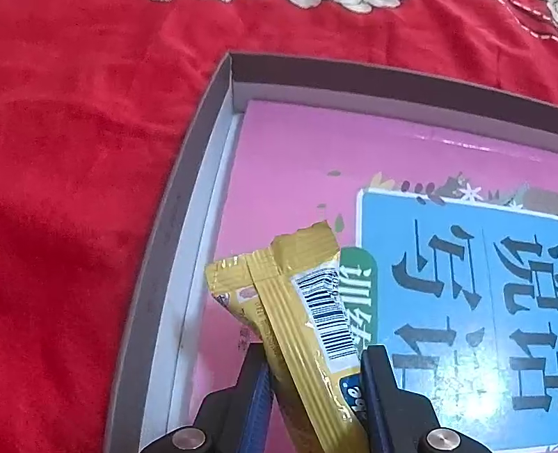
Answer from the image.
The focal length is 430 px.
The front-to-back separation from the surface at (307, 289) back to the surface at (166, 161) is 7.4 centimeters.
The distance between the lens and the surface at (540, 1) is 28.3 centimeters.
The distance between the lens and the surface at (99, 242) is 15.7 centimeters.
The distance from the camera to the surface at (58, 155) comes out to 18.0 centimeters.
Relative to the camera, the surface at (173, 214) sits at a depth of 15.3 centimeters.
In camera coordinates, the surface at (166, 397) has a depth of 13.5 centimeters.
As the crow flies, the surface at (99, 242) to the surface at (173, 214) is 3.4 centimeters.
